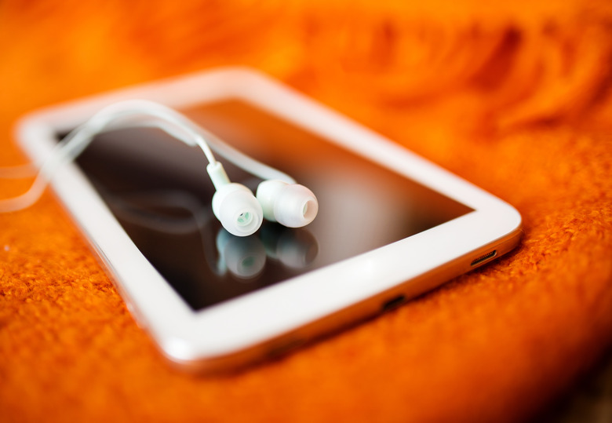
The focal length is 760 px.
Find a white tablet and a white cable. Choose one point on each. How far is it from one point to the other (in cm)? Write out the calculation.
White tablet: pixel (275, 264), depth ≈ 18.5 cm
White cable: pixel (213, 145), depth ≈ 23.7 cm
Gap across the image ≈ 4.0 cm
Depth gap = 23.7 - 18.5 = 5.2 cm
Distance = √(gap across the image² + depth gap²) = √(4.0² + 5.2²) = 6.6 cm
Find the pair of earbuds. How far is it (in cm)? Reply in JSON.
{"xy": [260, 204], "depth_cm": 19.8}
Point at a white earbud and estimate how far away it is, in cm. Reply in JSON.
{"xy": [234, 204], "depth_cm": 19.2}
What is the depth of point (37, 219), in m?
0.227
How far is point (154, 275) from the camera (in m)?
0.180
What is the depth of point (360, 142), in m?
0.238
